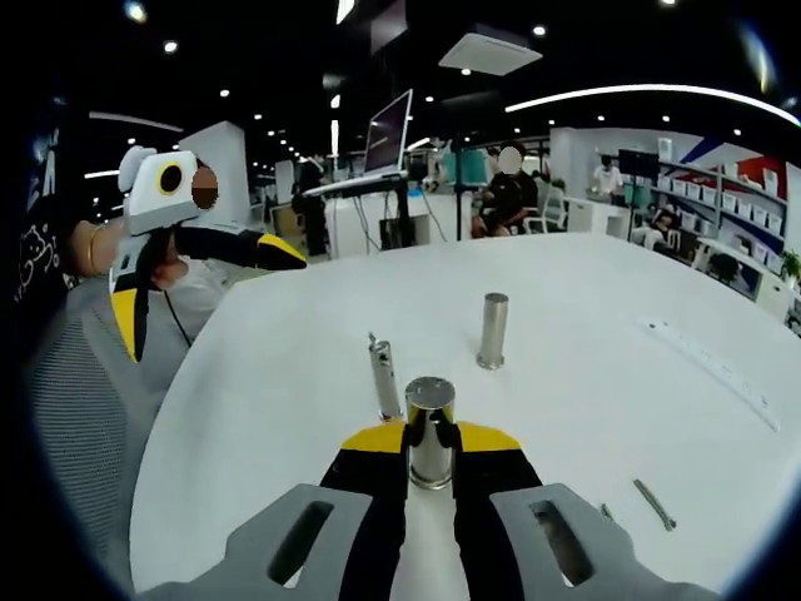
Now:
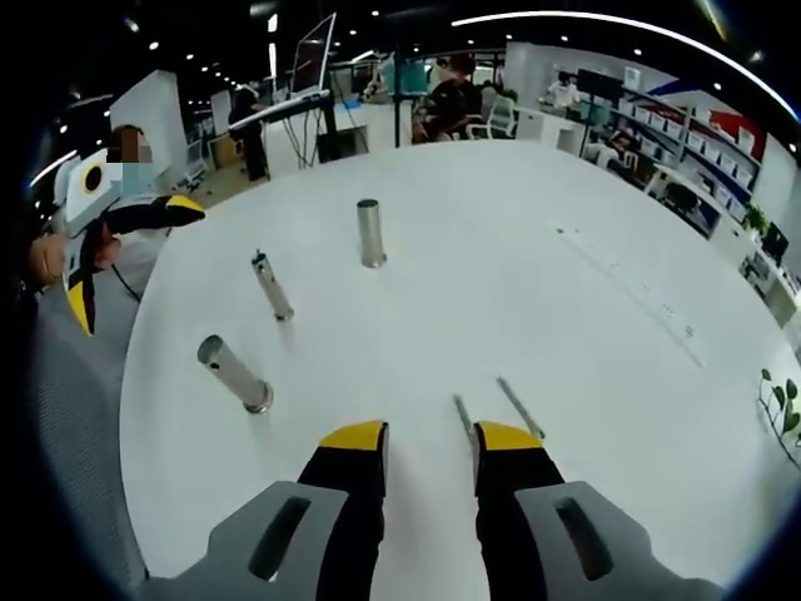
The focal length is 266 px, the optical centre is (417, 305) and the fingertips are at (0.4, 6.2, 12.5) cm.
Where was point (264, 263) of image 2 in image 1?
[387, 353]
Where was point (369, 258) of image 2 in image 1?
[487, 358]
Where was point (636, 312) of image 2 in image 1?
[724, 393]
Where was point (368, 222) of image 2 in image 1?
[495, 318]
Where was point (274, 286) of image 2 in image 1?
[392, 381]
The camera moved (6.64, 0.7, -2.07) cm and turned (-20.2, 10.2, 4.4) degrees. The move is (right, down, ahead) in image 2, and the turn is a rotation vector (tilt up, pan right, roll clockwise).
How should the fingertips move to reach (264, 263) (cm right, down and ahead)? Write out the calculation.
Same point in image 1: (387, 353)
Lens distortion: too large to triangulate
Depth by eye ≈ 16.8 cm
Right of the camera ≈ -11.1 cm
Down from the camera ≈ -3.0 cm
From the fingertips = (right, down, depth) − fingertips = (-11.1, -3.0, 16.8) − (0.4, 6.2, 12.5) = (-11.5, -9.2, 4.3) cm
Would closing now pinch that exact spot? no
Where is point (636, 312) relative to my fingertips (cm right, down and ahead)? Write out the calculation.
Same point in image 1: (724, 393)
Lens distortion: too large to triangulate
Depth by eye ≈ 21.3 cm
Right of the camera ≈ 23.4 cm
Down from the camera ≈ 0.8 cm
From the fingertips = (right, down, depth) − fingertips = (23.4, 0.8, 21.3) − (0.4, 6.2, 12.5) = (23.0, -5.4, 8.8) cm
Would closing now pinch that exact spot? no
